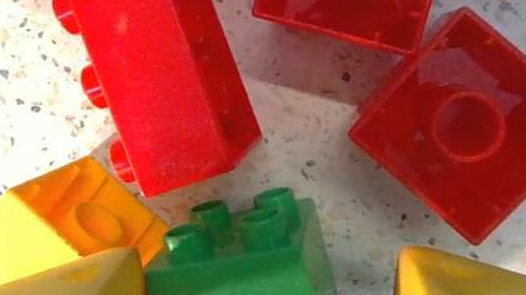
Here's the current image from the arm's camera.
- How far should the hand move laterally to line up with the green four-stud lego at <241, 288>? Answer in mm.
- left 5 mm
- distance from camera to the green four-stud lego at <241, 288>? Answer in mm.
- 87 mm
